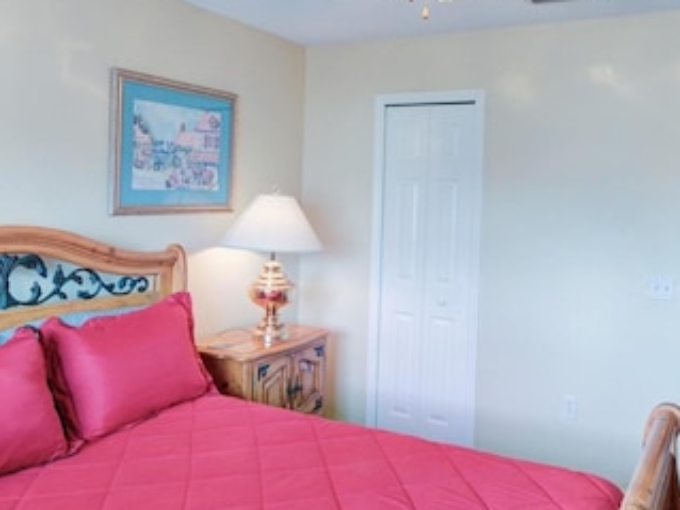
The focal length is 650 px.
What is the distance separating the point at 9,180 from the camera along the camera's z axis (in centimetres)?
257

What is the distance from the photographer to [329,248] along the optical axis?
414cm

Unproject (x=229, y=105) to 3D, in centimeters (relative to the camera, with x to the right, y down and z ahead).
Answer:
(-59, -82, 353)

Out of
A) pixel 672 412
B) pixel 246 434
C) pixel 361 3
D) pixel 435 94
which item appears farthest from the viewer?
pixel 435 94

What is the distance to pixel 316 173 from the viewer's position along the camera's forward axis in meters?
4.14

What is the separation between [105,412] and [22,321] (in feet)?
1.68

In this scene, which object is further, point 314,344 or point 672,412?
point 314,344

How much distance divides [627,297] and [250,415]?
6.38ft

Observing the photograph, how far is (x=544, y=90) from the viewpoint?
3352 mm

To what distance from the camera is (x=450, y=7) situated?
3123mm

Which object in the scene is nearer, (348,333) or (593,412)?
(593,412)

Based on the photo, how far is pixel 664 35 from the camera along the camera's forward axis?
3.00 meters

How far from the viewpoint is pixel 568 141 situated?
10.8 ft

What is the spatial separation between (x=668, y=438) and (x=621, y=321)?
1.43 meters

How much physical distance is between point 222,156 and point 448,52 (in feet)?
4.63

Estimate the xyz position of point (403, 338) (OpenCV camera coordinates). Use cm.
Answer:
(40, 49, 393)

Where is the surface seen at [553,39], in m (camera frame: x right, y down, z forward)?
(1.15, -1.16, 3.30)

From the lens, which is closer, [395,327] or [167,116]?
[167,116]

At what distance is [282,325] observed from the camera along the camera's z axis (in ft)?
11.8

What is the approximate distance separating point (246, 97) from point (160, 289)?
1.21 m

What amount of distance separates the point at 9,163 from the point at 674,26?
119 inches

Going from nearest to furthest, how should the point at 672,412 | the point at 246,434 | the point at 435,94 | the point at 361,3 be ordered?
the point at 672,412
the point at 246,434
the point at 361,3
the point at 435,94

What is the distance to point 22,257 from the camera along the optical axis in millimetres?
2591
